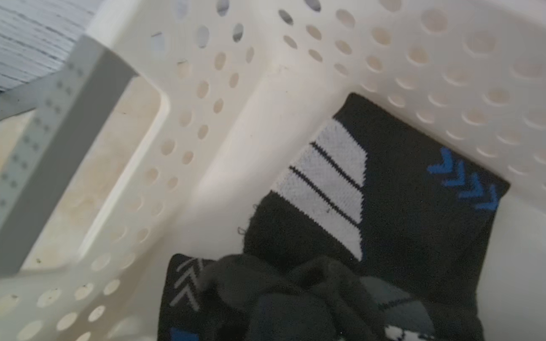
[INFO] the surface at (324, 6) to the surface at (18, 210) dist: 12.2 cm.
[INFO] the surface at (251, 152) camera depth: 16.5 cm.
[INFO] the white basket at (463, 38) distance to camera: 8.4 cm.
[INFO] estimated 3D distance, the surface at (15, 297) to the white basket at (463, 38): 17.0 cm.
[INFO] farther of the surface at (313, 120) and the surface at (15, 297): The surface at (313, 120).
